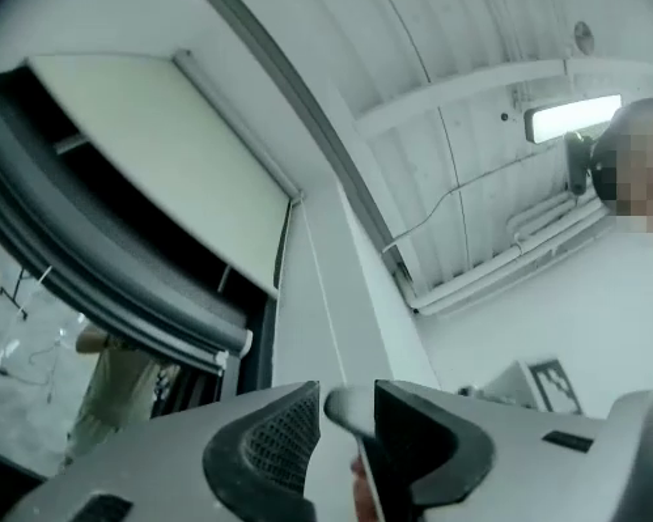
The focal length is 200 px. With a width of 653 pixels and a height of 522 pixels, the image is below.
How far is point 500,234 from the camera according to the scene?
1.478 meters

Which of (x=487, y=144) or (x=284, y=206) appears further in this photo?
(x=487, y=144)

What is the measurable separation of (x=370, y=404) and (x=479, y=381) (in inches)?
66.91

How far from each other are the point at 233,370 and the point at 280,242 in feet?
1.331

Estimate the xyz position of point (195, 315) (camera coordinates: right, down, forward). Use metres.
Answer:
(-0.219, 0.085, 0.295)

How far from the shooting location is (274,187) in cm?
78.2

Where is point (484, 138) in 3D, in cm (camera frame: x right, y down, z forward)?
(99.4, -84.5, 97.0)

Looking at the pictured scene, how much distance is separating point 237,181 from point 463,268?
207.7cm

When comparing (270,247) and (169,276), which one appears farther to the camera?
(270,247)

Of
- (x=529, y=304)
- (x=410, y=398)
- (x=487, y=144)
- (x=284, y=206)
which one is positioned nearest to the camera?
(x=410, y=398)

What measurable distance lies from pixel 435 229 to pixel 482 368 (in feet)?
3.872

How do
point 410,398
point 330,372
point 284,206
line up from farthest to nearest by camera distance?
1. point 284,206
2. point 330,372
3. point 410,398

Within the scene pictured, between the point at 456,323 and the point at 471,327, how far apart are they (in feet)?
0.473

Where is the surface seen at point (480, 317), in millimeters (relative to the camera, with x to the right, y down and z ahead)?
(1344, 467, 1384)

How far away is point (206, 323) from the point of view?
304 mm

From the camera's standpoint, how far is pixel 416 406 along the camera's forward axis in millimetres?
63

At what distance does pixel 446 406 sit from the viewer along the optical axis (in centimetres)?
5.8

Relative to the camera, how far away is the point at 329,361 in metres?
0.295

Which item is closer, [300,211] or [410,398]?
[410,398]

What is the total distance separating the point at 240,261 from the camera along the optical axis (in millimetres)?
430

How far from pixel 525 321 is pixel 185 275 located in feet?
6.916

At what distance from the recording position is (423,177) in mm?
1171

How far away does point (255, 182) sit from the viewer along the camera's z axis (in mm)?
665
